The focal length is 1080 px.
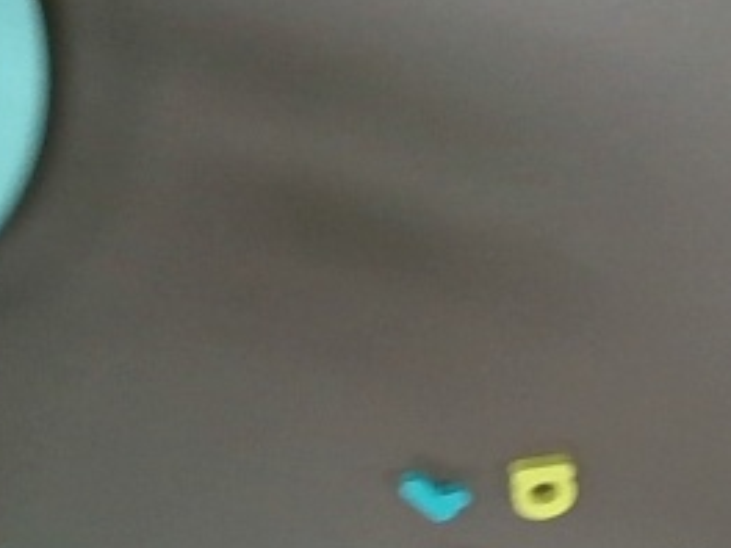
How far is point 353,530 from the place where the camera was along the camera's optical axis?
1.485 feet

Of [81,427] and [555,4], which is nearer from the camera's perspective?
[555,4]

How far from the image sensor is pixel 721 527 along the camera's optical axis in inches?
18.16

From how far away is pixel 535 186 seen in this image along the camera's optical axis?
0.396 meters

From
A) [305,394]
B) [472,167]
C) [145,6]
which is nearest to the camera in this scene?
[145,6]

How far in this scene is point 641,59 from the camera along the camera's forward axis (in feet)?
1.239

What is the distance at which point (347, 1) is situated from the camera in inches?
14.38

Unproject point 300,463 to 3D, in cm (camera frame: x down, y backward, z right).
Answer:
(7.5, -43.8, -2.5)

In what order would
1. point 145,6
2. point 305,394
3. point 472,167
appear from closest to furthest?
point 145,6 < point 472,167 < point 305,394

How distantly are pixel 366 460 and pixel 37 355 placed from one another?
13.4 centimetres

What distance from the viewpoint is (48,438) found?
1.405 ft

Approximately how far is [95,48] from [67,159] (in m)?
0.042

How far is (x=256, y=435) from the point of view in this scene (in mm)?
432

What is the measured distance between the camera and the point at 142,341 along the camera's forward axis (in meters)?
0.413

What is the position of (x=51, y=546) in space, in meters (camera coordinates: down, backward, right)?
(0.109, -0.448, -0.126)

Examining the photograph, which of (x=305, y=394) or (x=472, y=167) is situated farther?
(x=305, y=394)

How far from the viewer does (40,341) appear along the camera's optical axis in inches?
16.19

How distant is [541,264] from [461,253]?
31 mm

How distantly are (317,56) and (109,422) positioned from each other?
0.165 m

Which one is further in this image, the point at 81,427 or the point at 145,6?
the point at 81,427

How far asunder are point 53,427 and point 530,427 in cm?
18.7

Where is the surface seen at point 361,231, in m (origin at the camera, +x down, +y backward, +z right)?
(-0.016, -0.400, -0.001)

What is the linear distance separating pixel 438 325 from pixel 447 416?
0.040m
